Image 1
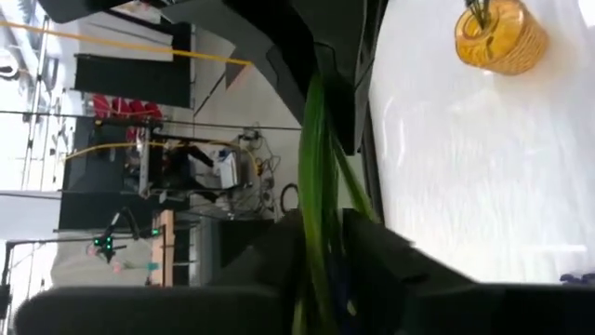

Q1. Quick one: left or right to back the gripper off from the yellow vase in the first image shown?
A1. left

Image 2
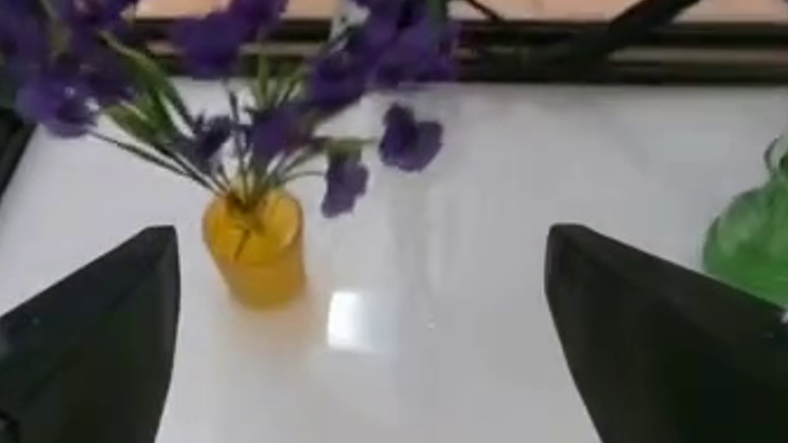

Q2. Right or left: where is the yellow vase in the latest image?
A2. left

